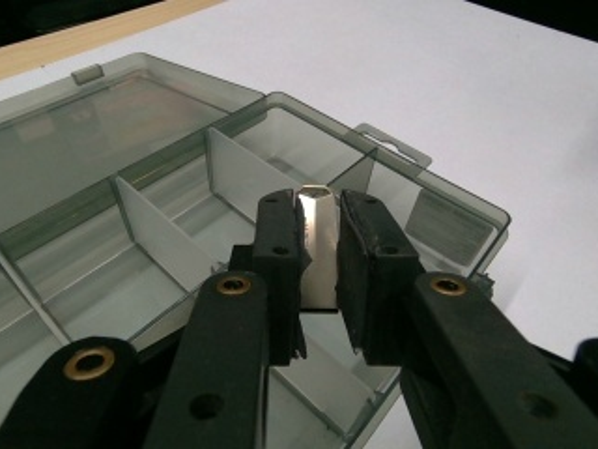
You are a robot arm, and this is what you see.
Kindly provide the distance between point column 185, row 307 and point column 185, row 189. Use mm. 100 mm.
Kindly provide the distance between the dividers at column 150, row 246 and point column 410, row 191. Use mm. 118 mm.
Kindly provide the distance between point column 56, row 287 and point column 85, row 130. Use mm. 113 mm.
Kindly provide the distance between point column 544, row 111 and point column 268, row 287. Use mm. 307 mm.
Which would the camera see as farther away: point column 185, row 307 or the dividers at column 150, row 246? The dividers at column 150, row 246.
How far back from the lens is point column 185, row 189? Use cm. 20.3 cm.
